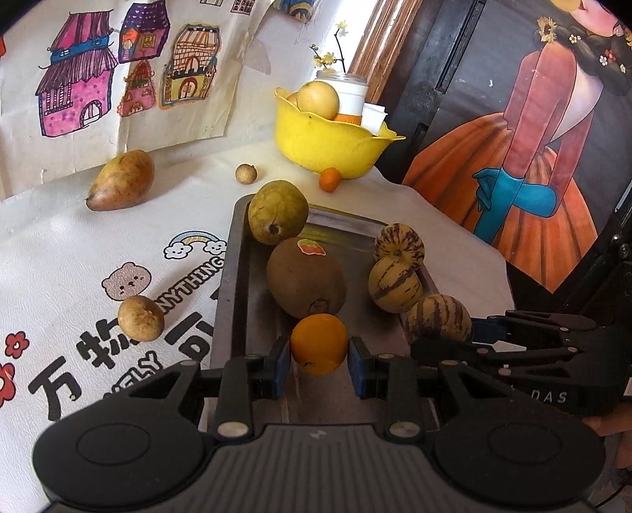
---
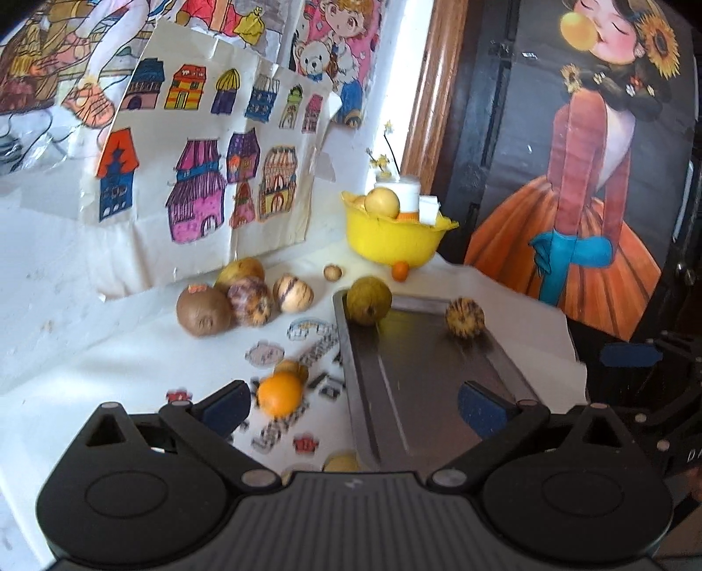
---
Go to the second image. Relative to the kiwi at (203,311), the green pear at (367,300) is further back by 8cm.
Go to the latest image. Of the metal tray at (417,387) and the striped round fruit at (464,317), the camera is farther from the striped round fruit.
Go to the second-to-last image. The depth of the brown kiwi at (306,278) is 19cm.
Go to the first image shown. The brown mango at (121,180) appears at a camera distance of 21cm.
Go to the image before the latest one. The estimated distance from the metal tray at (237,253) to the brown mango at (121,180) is 13cm.
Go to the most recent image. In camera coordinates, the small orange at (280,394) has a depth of 23cm.
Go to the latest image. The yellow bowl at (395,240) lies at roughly 52cm from the camera.
